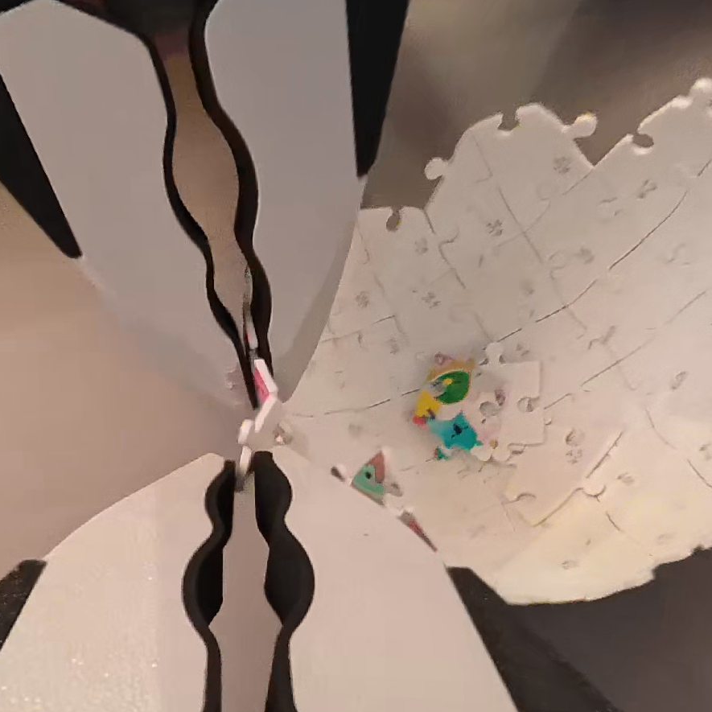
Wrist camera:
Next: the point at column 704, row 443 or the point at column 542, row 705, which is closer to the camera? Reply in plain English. the point at column 542, row 705
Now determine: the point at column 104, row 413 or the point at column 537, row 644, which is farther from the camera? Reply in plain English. The point at column 104, row 413 is further away.
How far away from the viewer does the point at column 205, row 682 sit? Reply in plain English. About 2.7 inches.
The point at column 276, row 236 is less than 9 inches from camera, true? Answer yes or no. Yes
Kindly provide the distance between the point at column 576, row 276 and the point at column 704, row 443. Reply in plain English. Somewhere around 2.4 inches.
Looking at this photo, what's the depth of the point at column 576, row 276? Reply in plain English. It's 8.6 inches away.
